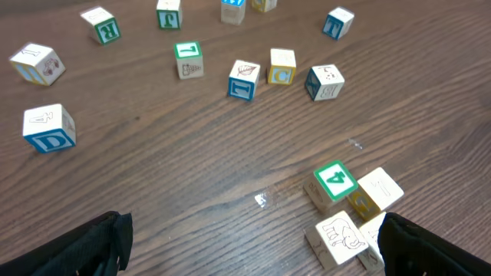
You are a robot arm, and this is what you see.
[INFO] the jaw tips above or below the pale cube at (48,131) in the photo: below
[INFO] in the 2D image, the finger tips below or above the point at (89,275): above
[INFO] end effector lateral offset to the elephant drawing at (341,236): right: 7.2 cm
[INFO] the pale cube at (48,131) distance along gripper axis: 12.5 cm
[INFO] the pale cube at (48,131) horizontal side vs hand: left
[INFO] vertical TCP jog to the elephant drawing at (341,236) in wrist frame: down: 7.5 cm
